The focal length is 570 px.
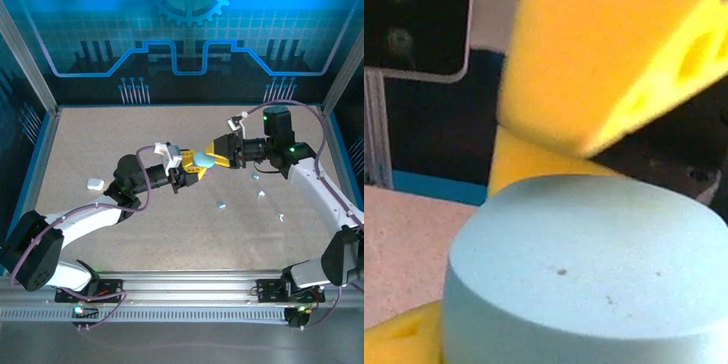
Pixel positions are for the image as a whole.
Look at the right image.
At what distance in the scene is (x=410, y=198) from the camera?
76.7 cm

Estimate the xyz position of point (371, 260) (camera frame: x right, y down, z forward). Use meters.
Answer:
(-0.188, 0.084, 0.637)

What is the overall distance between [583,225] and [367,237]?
64.0 cm

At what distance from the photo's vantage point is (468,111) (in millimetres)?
780

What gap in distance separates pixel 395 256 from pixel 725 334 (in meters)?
0.609

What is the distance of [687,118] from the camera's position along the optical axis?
0.518 feet

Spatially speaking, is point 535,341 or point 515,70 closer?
point 535,341

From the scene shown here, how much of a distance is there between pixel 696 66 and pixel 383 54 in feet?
0.343

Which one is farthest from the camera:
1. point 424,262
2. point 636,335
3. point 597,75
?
point 424,262

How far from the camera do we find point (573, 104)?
0.083 metres

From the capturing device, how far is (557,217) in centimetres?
8.1

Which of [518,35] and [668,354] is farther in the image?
[518,35]

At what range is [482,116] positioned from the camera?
0.774 m

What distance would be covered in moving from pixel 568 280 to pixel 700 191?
0.100m

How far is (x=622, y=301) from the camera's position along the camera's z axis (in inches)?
2.51

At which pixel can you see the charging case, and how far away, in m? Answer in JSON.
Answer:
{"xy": [586, 326], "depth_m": 0.060}

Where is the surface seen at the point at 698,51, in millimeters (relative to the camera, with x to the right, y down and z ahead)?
(25, -21, 91)

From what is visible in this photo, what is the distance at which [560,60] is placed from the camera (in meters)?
0.084
